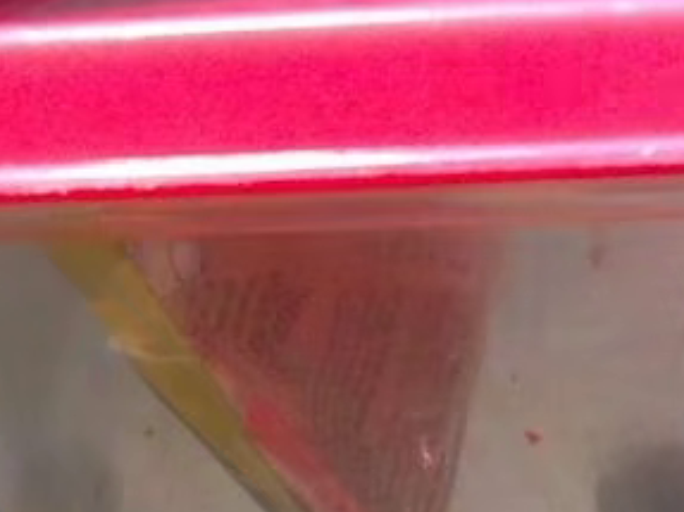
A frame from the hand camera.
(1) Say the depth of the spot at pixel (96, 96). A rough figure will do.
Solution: Somewhere near 5 centimetres.
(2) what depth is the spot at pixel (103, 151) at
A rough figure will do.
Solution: Close to 5 centimetres.
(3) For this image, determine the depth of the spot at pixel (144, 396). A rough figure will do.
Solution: The spot at pixel (144, 396) sits about 6 centimetres away.
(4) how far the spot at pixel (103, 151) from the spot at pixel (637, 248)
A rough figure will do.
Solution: roughly 3 centimetres
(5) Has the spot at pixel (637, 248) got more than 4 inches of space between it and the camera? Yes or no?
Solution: No.
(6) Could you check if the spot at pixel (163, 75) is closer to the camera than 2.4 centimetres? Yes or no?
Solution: No.
